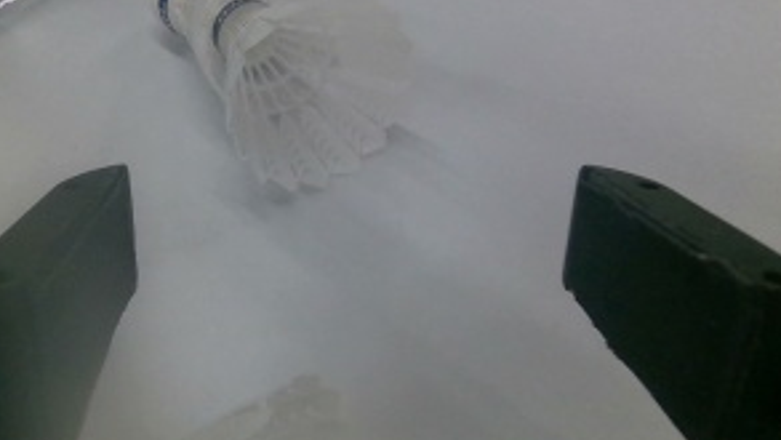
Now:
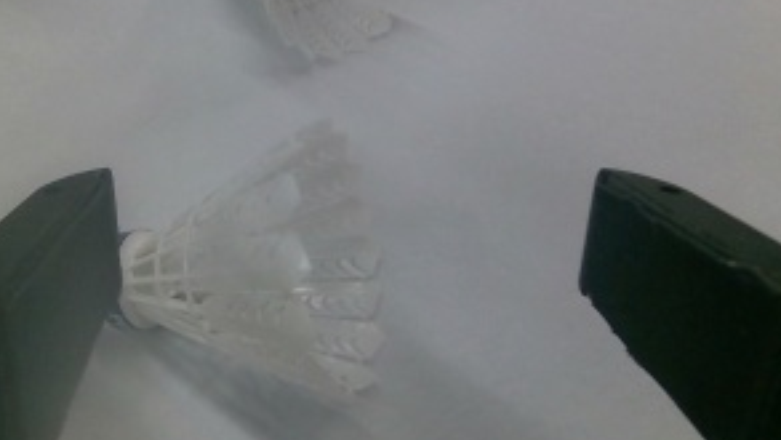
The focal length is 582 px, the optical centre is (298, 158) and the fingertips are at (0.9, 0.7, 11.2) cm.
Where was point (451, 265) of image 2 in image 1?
out of view
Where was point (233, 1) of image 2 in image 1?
[209, 96]
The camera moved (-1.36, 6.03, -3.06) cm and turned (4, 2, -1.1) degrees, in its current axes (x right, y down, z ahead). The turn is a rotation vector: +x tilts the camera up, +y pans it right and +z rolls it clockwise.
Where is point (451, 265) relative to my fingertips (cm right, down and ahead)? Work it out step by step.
Same point in image 1: out of view, so can't triangulate
Depth by eye: about 16.3 cm
Right of the camera = (x - centre x) * depth / focal length = (451 - 298) * 16.3 / 582 = 4.3 cm
Down from the camera = (y - centre y) * depth / focal length = (265 - 158) * 16.3 / 582 = 3.0 cm
Offset = (right, down, depth) - fingertips = (4.3, 3.0, 16.3) - (0.9, 0.7, 11.2) = (3.4, 2.3, 5.1) cm
If I closed now, would that point be between the fingertips? no
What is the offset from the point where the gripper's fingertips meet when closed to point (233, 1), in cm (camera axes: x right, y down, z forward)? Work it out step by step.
Same point in image 1: (209, 96)
Lens distortion: small
Corrected for the turn = (209, 96) rotated by (-4, -2, 1.1) degrees = (189, 135)
Disparity in y = 135 - 1 = 134 px
Pixels from centre = 135 - 158 = -23 px
Depth = (focal length * move down - pixels from centre * move ahead) / disparity = (582 * 6.03 - (-23) * (-3.06)) / 134 = (3509.46 - 70.38) / 134 = 3439.08 / 134 = 25.7 cm
Right of the camera = (x - centre x) * depth / focal length = (233 - 298) * 25.7 / 582 = -2.9 cm
Down from the camera = (y - centre y) * depth / focal length = (1 - 158) * 25.7 / 582 = -6.9 cm
Offset = (right, down, depth) - fingertips = (-2.9, -6.9, 25.7) - (0.9, 0.7, 11.2) = (-3.8, -7.6, 14.5) cm
If I closed now, would that point be between the fingertips? no
